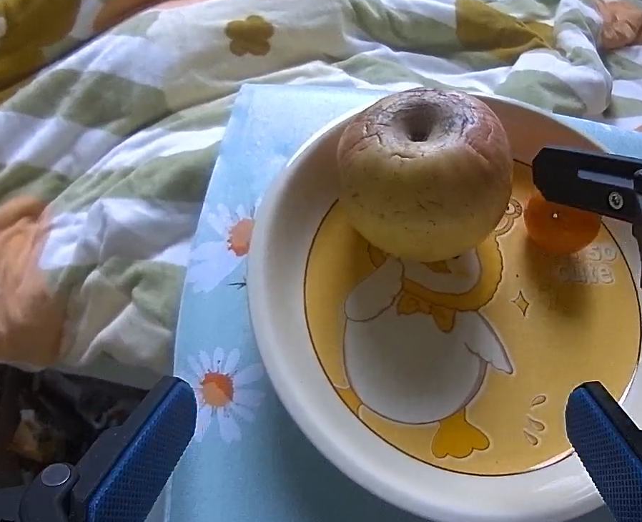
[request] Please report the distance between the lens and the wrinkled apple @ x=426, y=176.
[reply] 0.143 m.
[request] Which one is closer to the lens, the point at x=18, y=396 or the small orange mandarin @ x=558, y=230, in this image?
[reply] The small orange mandarin @ x=558, y=230.
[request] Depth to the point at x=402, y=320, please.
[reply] 0.179 m.
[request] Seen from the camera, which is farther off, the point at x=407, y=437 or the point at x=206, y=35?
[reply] The point at x=206, y=35.
